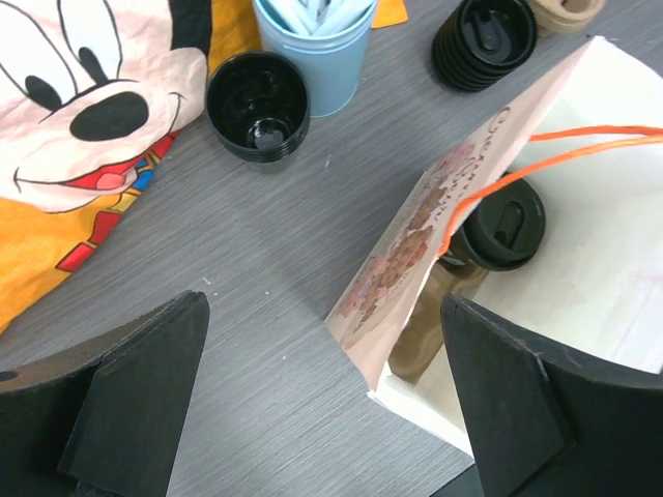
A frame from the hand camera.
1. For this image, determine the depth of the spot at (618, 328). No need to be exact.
The spot at (618, 328) sits about 23cm away.
